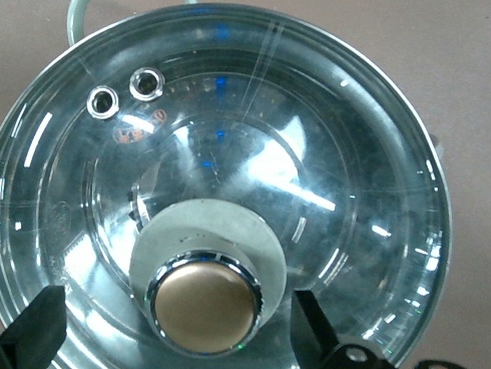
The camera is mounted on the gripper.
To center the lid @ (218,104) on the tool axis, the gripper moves 0.7 in right and 3.5 in up.
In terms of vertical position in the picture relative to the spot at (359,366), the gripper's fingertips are further up.
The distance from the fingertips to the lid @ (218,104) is 4.3 in.
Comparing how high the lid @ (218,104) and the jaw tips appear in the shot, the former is higher.
